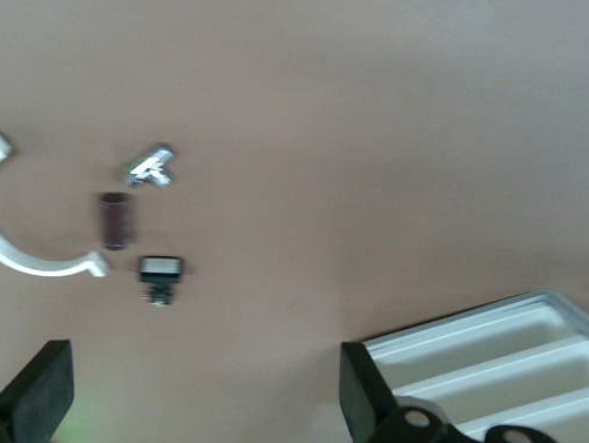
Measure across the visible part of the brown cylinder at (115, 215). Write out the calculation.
Real size ≈ 6.5 cm
Opposite edges: (114, 192), (117, 249)
Size in pixels = √((117 − 114)² + (249 − 192)²) = 57 px
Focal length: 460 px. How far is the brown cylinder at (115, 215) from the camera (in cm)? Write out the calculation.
Depth = focal length × real size / size in pixels = 460 × 6.5 / 57 = 52.5 cm
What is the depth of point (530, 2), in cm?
46.9
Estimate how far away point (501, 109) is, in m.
0.512
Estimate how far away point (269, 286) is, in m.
0.583
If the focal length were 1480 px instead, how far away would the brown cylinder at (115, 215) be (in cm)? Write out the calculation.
Depth = focal length × real size / size in pixels = 1480 × 6.5 / 57 = 168.8 cm
